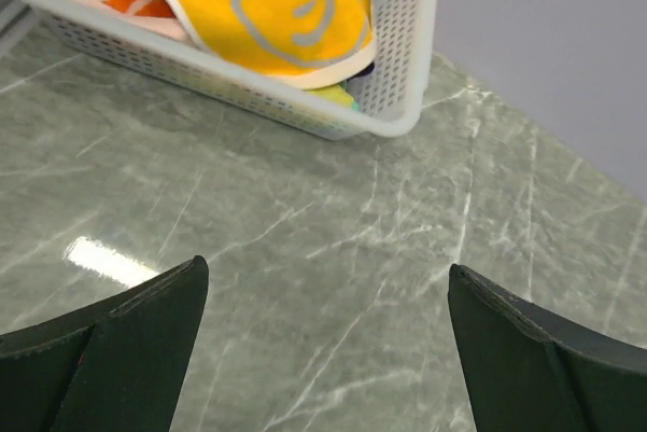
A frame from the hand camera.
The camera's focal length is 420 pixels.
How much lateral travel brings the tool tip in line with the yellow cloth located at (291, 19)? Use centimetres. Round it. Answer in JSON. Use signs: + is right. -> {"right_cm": -4}
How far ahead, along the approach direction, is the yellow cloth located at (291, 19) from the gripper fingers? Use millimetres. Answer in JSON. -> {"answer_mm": 264}
